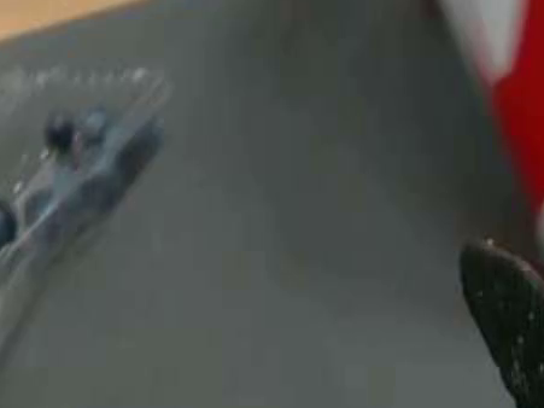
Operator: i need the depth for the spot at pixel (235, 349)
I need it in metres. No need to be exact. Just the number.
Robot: 0.22
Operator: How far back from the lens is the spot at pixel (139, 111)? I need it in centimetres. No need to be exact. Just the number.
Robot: 36
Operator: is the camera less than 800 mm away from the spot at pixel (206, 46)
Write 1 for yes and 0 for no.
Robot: 1
